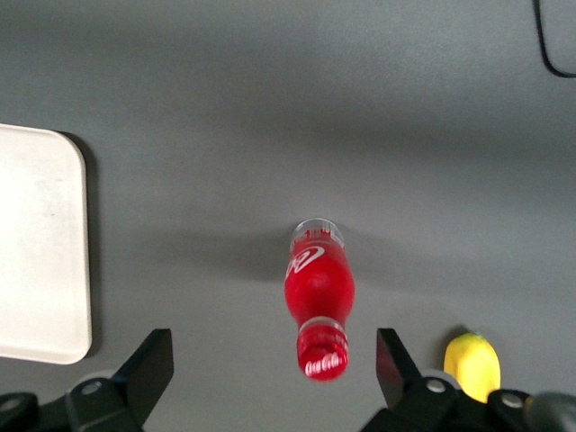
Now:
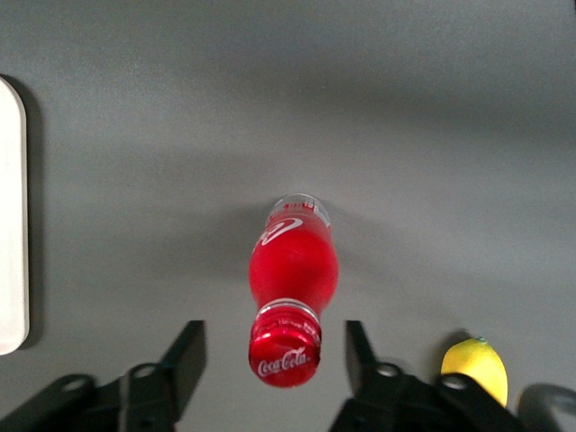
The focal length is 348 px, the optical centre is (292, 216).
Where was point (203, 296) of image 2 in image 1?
[238, 306]
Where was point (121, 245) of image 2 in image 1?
[166, 267]
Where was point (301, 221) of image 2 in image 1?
[323, 250]
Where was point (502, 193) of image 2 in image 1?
[489, 209]
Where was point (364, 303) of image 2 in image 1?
[375, 306]
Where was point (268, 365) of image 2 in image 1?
[312, 367]
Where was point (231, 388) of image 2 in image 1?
[264, 382]
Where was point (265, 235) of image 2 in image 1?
[296, 263]
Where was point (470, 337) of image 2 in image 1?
[467, 331]
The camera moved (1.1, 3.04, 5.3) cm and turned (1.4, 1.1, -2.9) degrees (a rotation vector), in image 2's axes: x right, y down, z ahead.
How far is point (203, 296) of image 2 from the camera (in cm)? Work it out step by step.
Match in image 1: (238, 306)
Lens distortion: small
Corrected for the turn = (238, 306) rotated by (-1.4, -1.1, 2.9) degrees = (226, 312)
Parallax in x = 226 - 203 = 23 px
Pixels from centre = 226 - 292 = -66 px
Depth = (focal length * move right - pixels from centre * move ahead) / parallax = (348 * 1.1 - (-66) * 5.3) / 23 = (382.8 - (-349.8)) / 23 = 732.6 / 23 = 31.9 cm
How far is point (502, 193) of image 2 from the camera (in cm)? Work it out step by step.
Match in image 1: (489, 209)
Lens distortion: small
Corrected for the turn = (489, 209) rotated by (-1.4, -1.1, 2.9) degrees = (480, 227)
Parallax in y = 227 - 193 = 34 px
Pixels from centre = 227 - 216 = 11 px
Depth = (focal length * move down - pixels from centre * move ahead) / parallax = (348 * 3.04 - 11 * 5.3) / 34 = (1057.92 - 58.3) / 34 = 999.62 / 34 = 29.4 cm
